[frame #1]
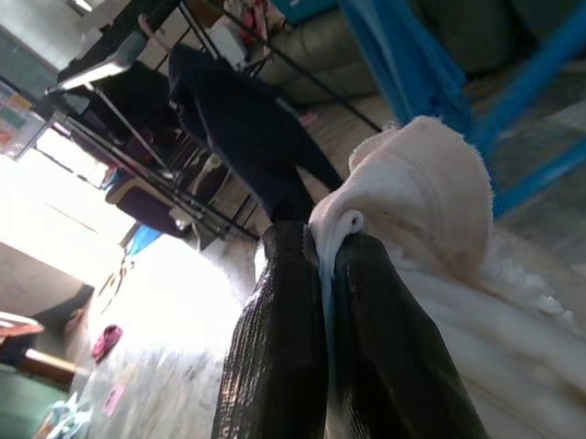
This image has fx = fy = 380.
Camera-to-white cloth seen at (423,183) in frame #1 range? approximately 9.9 centimetres
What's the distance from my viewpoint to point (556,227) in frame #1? approximately 82.8 centimetres
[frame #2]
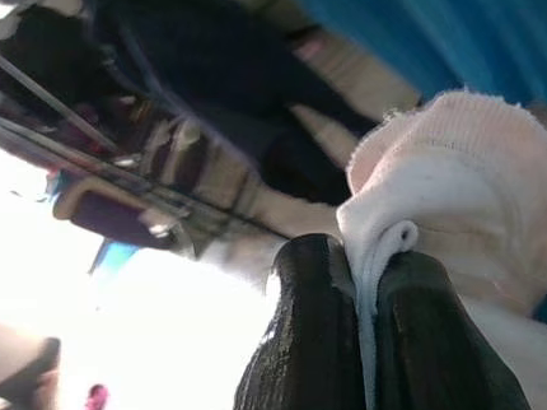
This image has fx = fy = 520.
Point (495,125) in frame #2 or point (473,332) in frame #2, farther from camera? point (495,125) in frame #2
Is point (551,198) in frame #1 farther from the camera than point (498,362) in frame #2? yep
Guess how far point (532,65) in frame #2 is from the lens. approximately 84.9 centimetres
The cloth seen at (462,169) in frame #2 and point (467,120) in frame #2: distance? approximately 1.1 centimetres
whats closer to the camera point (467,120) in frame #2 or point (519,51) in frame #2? point (467,120) in frame #2
